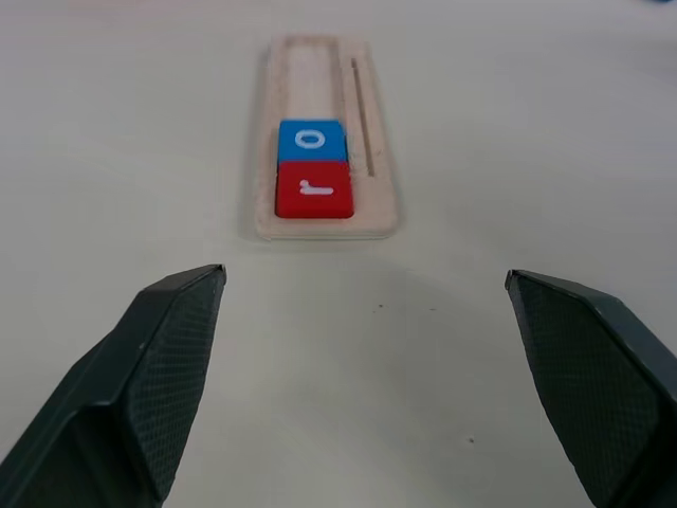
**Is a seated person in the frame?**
no

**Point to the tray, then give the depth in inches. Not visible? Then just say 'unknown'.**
<317, 73>, 10.4 inches

